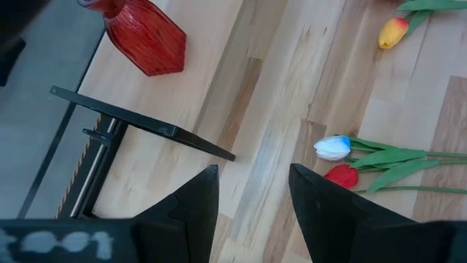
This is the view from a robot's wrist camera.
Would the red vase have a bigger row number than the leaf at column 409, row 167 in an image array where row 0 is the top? No
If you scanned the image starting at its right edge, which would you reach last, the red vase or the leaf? The red vase
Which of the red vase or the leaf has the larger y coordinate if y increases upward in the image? The red vase
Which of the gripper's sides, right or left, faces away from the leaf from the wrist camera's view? Left
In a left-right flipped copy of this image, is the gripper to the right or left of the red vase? Left
